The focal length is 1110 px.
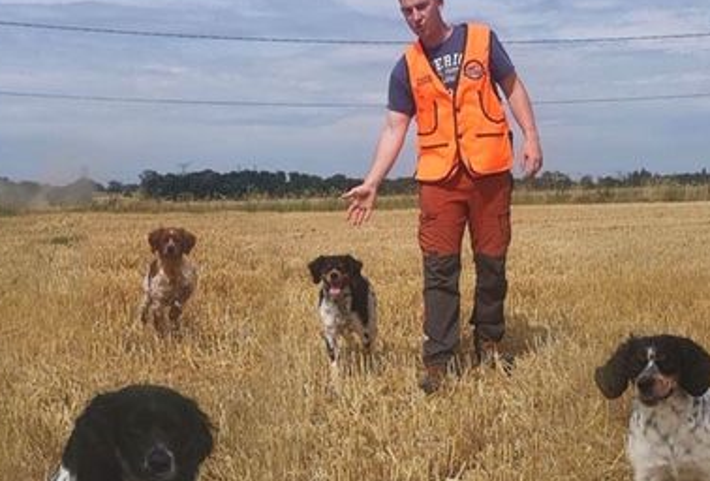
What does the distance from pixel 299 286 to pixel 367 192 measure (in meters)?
5.30

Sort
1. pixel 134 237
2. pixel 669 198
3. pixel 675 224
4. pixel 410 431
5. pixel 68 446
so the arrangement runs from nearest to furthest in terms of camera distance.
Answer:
pixel 68 446, pixel 410 431, pixel 134 237, pixel 675 224, pixel 669 198

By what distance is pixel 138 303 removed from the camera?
11.6 metres

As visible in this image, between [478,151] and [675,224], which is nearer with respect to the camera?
[478,151]

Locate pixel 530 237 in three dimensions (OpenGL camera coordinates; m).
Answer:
(3.17, 0.05, -19.88)

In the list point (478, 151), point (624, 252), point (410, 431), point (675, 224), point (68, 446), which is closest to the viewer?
point (68, 446)

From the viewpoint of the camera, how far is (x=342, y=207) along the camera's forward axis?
38.1 metres

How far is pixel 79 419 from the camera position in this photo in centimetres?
464

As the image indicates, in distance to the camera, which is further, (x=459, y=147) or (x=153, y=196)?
(x=153, y=196)

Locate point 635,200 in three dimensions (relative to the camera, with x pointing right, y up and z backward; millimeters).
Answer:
(10434, 1494, -40725)

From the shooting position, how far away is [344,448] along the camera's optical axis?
19.3 ft

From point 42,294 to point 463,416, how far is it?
24.1ft

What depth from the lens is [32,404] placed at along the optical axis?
697 cm

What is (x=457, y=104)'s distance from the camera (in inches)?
291

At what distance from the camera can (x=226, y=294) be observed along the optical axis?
12.4m

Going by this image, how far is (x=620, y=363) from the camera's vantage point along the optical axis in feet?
16.4

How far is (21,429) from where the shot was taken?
6367mm

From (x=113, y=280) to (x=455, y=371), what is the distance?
6429mm

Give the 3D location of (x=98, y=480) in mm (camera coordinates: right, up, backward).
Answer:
(-996, -932, -4435)

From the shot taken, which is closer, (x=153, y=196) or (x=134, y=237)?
(x=134, y=237)

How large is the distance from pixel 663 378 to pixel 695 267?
347 inches

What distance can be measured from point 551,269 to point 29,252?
8.38 metres

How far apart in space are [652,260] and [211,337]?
6.96m
